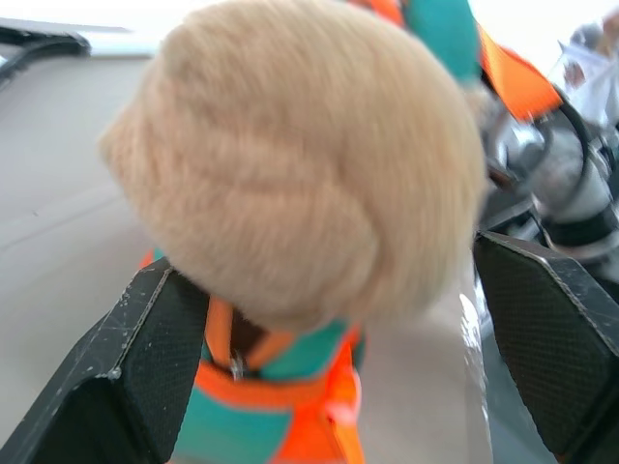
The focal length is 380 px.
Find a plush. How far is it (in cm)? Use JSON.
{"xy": [293, 150], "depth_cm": 6.9}
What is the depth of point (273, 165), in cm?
6.8
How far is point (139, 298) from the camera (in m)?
0.07
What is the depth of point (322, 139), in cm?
6.8
